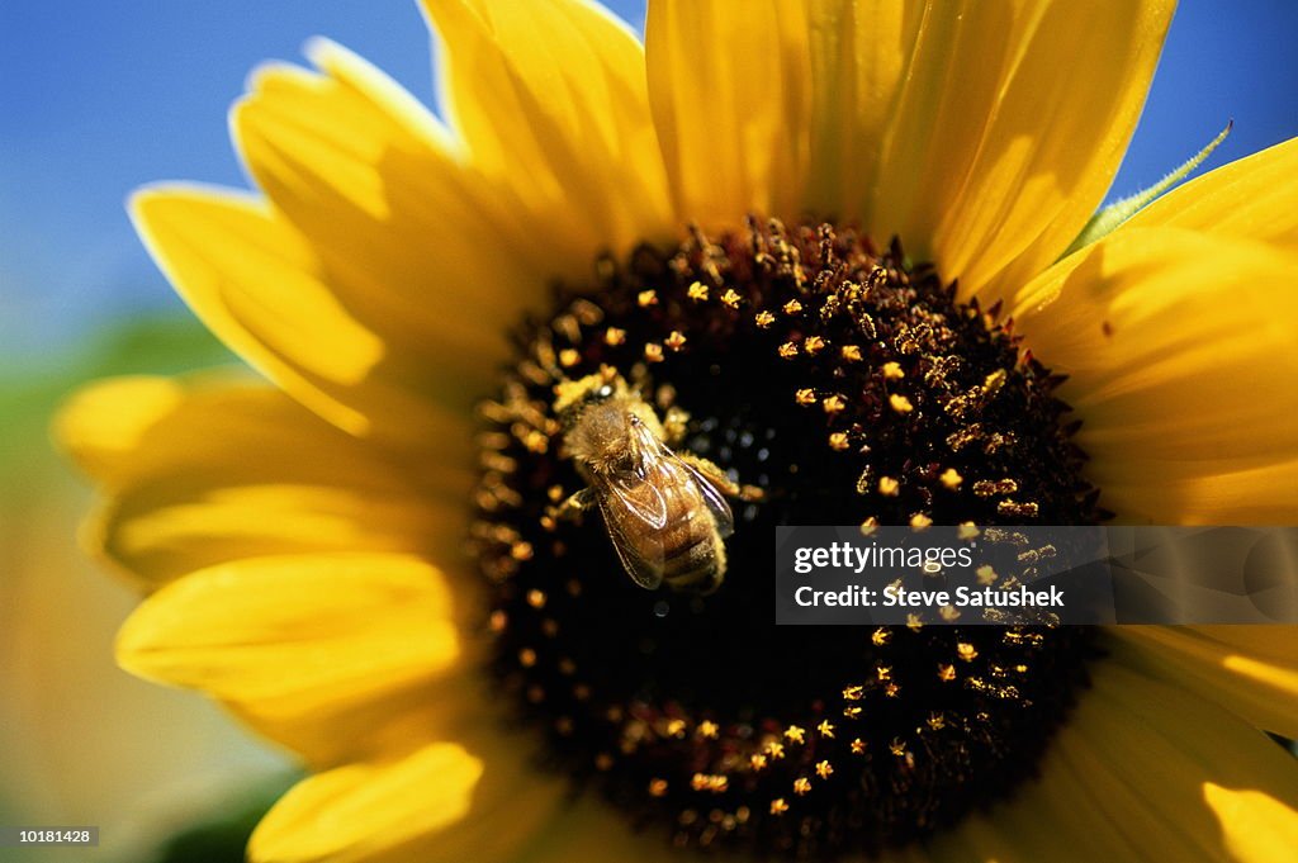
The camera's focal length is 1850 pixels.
Give me the depth of the dark flower disc at (820, 451). Measure in cm. Round it.
Answer: 10 cm.
For this image, determine the depth of the honey bee at (645, 485). Measure in cm. Round it.
Answer: 10 cm.
Estimate the dark flower disc at (820, 451)'s real width, not how big it looks in the image. Measure in cm. Round it.
Answer: 3 cm.
Quick check: width of the yellow petal at (249, 478)? Measure in cm. Round it.
Answer: 1 cm.
Report the point-to-point distance between the honey bee at (645, 485) and the dark flower disc at (820, 451). Measure in cm. Round it.
Answer: 1 cm.
